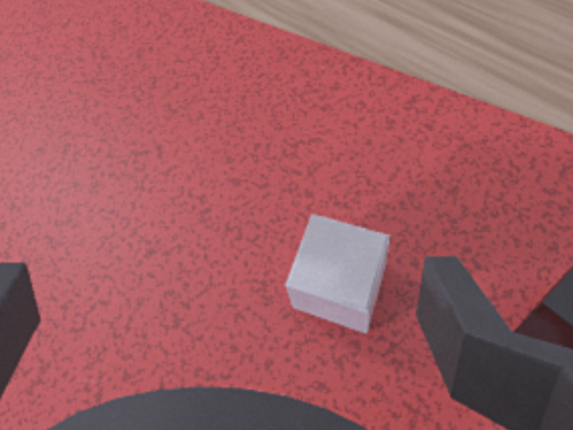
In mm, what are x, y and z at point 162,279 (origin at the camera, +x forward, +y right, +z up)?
(207, -51, -26)

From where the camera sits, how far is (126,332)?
199 millimetres

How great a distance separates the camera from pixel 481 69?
0.781 feet

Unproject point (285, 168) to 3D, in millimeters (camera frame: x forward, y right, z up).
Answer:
(224, -1, 21)

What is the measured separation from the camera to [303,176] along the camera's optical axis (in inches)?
8.72

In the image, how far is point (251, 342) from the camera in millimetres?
193

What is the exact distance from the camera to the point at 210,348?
193mm

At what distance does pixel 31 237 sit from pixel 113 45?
11.9cm

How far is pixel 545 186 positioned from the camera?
20.8 cm

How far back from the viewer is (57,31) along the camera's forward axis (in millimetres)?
284

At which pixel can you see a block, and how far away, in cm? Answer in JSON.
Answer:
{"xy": [337, 271], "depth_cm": 17.2}

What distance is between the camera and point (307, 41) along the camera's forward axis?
0.257 meters

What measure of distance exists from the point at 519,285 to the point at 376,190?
0.202 feet
